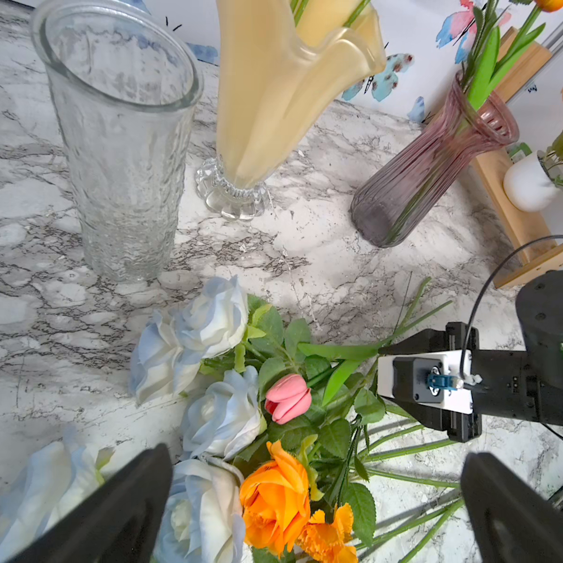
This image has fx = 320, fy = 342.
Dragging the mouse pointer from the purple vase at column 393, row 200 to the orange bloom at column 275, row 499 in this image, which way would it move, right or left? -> left
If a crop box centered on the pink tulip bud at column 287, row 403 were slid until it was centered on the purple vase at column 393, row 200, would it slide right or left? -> right
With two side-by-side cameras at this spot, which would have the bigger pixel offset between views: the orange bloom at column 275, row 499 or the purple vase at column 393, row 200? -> the orange bloom
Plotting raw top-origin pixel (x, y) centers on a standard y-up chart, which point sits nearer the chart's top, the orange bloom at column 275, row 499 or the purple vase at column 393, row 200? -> the orange bloom
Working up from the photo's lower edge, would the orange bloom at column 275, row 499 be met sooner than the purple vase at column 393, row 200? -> yes
